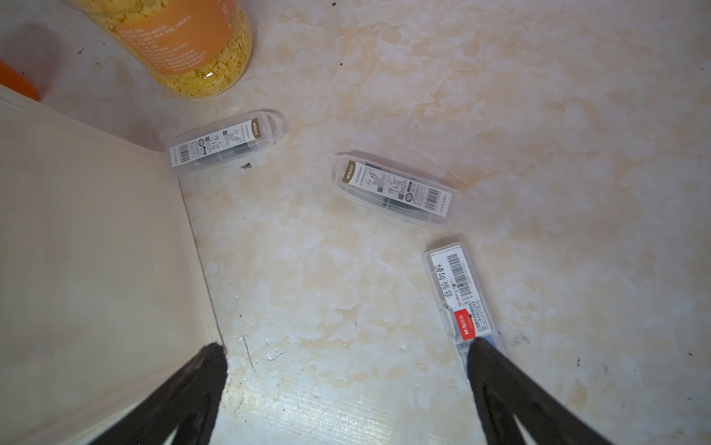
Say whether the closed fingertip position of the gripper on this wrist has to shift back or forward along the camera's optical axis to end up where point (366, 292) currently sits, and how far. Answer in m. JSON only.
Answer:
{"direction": "forward", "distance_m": 0.168}

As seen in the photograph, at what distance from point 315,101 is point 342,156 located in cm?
8.4

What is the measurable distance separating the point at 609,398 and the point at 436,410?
153 mm

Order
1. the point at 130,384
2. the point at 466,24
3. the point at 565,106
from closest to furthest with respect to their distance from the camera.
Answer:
the point at 130,384 → the point at 565,106 → the point at 466,24

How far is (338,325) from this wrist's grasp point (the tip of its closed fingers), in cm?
17.4

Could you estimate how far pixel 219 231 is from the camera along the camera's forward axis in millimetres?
292

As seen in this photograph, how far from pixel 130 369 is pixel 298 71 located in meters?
0.332

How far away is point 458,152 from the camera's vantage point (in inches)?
11.14

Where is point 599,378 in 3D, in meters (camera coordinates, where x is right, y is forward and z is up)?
(0.232, 0.229, -0.140)

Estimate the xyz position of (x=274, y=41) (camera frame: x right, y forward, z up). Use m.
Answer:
(-0.098, 0.336, 0.218)

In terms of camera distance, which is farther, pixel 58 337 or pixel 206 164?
pixel 206 164

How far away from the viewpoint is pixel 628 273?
0.243 m

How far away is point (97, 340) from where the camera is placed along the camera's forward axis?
0.179 m

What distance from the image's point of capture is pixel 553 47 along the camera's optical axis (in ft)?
0.975

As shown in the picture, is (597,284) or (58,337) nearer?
(58,337)

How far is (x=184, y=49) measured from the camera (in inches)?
10.09

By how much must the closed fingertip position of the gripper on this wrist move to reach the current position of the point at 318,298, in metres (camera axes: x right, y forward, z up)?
(-0.031, 0.171, -0.032)

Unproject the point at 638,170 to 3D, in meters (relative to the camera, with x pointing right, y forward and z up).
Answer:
(0.306, 0.261, 0.044)

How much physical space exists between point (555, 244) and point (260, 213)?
0.318 metres

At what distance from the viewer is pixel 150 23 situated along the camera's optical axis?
22.5 cm

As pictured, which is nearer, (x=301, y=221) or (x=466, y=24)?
(x=301, y=221)

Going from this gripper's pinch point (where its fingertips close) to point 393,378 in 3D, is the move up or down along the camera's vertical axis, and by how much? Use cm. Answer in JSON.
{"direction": "down", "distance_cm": 9.9}

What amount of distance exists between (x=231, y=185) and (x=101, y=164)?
0.372ft

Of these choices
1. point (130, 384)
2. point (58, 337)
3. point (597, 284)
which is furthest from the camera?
point (597, 284)

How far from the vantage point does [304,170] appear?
0.296m

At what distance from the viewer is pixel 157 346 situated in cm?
21.7

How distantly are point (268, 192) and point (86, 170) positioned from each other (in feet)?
0.505
